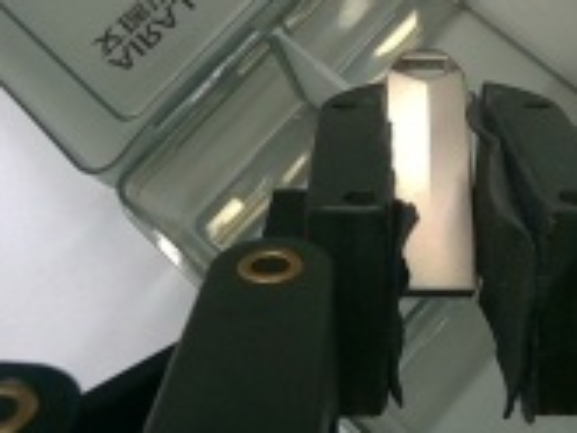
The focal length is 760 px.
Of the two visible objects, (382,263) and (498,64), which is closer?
(382,263)

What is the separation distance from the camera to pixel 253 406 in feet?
0.19

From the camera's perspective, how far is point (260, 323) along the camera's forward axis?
6.8cm

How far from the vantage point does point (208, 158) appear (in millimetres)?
203

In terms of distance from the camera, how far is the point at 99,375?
19.8cm

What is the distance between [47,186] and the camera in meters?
0.21

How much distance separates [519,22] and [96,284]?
128 mm

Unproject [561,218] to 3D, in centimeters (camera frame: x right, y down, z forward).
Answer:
(2.8, 0.0, 7.6)

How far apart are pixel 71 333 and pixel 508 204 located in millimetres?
144

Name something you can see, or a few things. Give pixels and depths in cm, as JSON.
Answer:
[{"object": "small metal plate", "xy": [435, 183], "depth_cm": 9.6}]

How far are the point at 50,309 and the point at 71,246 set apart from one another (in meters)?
0.02

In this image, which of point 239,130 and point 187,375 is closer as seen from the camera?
point 187,375

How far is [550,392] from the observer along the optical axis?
85mm

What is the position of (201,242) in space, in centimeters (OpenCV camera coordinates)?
(-2.2, 0.7, 20.0)

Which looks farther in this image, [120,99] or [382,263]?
[120,99]

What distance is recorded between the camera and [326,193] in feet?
0.27

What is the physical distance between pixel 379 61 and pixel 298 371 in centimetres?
15.2

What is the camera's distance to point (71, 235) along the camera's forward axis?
8.23 inches
